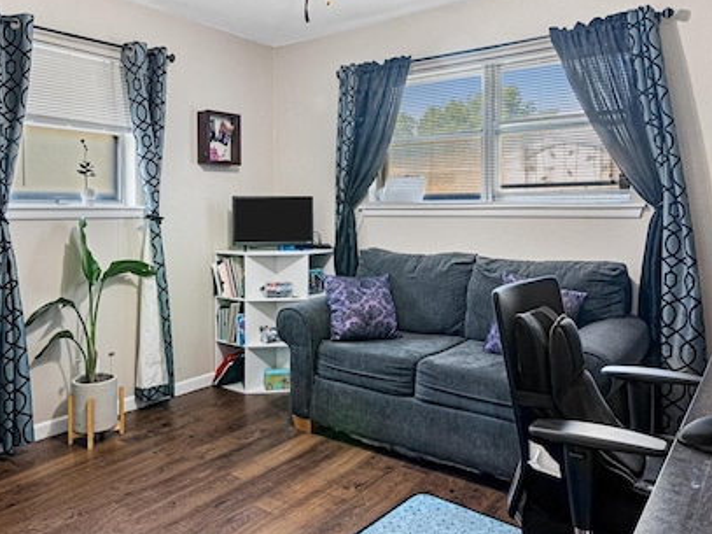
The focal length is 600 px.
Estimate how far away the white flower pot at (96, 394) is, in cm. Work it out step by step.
Edges: (98, 373), (98, 433)
Physical span: about 32.0 cm
Span in pixels = 433 - 373 = 60 px
Distance from the camera = focal length * physical span / span in pixels = 600 * 32.0 / 60 = 320.0 cm
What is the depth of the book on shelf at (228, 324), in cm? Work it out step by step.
Edges: (230, 302), (230, 344)
Physical span: about 29.5 cm
Span in pixels = 344 - 302 = 42 px
Distance from the camera = focal length * physical span / span in pixels = 600 * 29.5 / 42 = 421.4 cm
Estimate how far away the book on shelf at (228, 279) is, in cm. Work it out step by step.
Edges: (228, 256), (228, 298)
Physical span: about 29.0 cm
Span in pixels = 298 - 256 = 42 px
Distance from the camera = focal length * physical span / span in pixels = 600 * 29.0 / 42 = 414.3 cm
